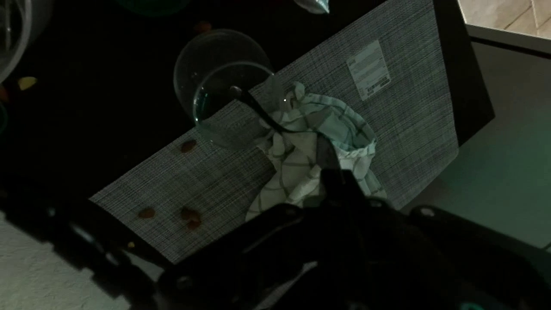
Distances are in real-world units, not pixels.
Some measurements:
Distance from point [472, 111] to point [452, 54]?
approximately 0.109 m

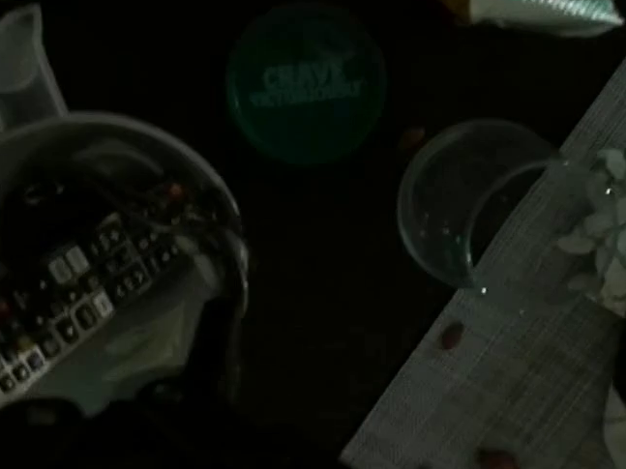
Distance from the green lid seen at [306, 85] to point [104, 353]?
approximately 0.170 m

